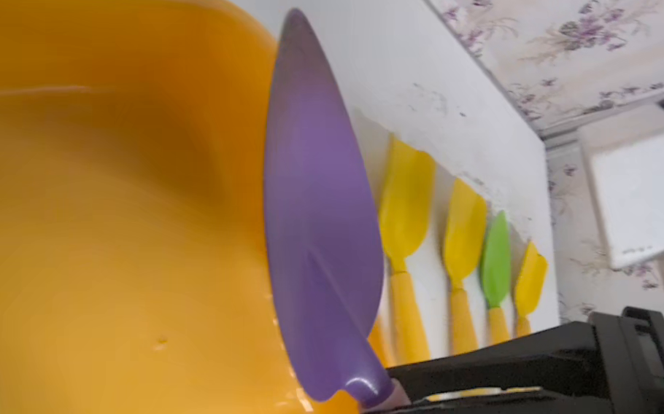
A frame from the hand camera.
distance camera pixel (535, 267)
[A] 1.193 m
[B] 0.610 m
[B]
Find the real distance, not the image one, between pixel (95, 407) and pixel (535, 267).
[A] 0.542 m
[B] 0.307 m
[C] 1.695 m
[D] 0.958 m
[A]
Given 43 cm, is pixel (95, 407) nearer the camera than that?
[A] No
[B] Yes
[B]
